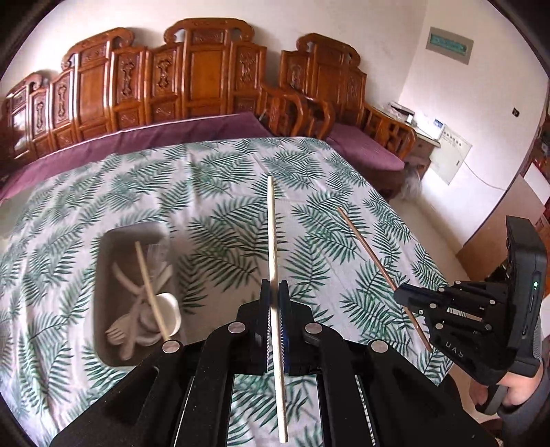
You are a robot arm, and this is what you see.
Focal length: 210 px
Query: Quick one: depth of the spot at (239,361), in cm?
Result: 6.7cm.
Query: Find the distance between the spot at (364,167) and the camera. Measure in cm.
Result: 96.0cm.
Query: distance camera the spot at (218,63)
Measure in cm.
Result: 87.3cm.
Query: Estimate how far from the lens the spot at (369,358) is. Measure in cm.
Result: 6.1cm.
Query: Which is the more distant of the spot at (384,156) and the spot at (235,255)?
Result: The spot at (384,156).
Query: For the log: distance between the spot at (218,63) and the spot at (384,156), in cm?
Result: 109.9cm.
